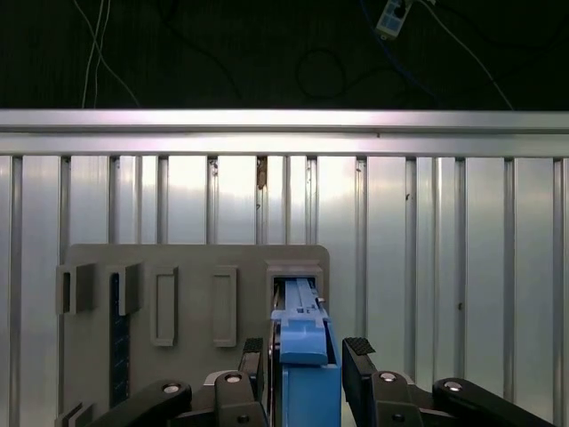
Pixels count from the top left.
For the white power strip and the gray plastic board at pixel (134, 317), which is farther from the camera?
The white power strip.
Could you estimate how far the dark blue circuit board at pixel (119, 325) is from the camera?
25.9 cm.
